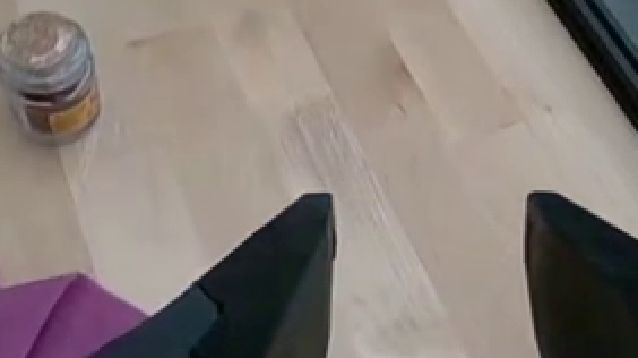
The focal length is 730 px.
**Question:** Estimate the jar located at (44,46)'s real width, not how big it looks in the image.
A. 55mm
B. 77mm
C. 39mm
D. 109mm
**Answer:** C. 39mm

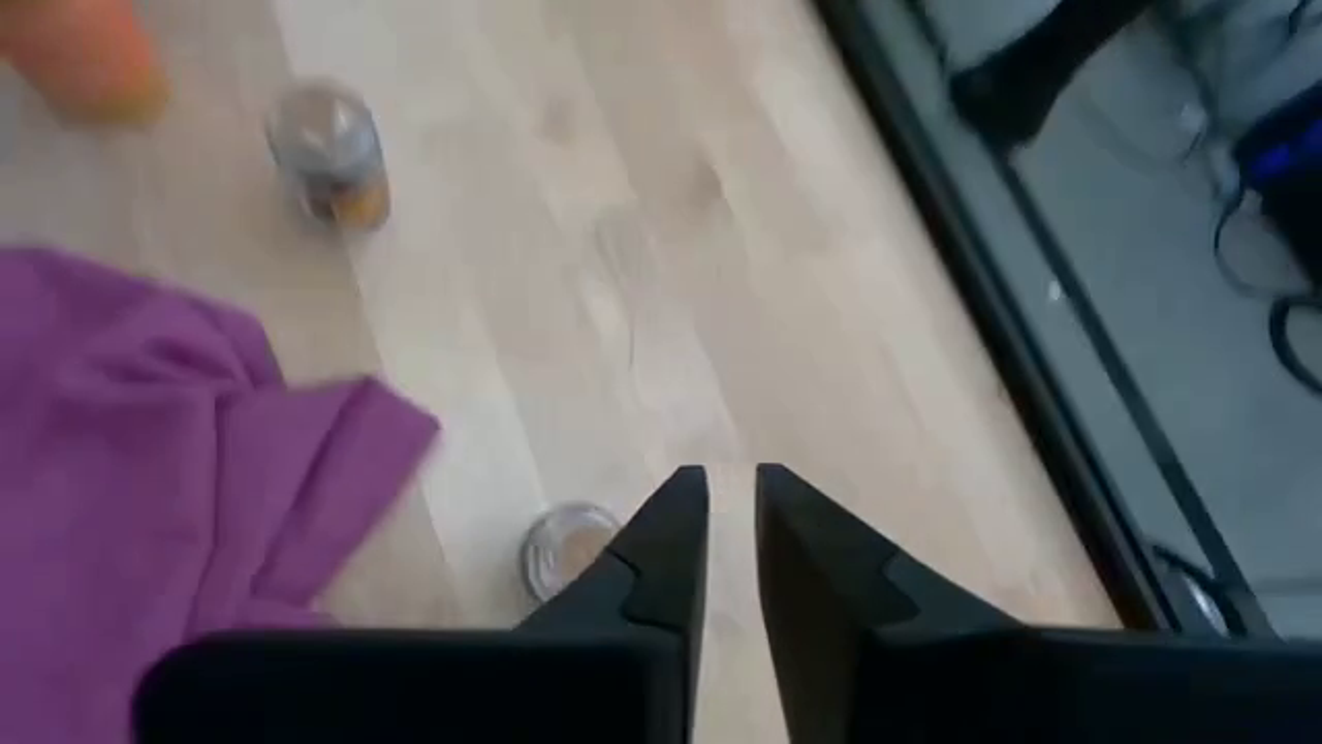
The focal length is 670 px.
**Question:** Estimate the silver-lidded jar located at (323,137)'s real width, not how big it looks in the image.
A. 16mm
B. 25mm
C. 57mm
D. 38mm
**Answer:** D. 38mm

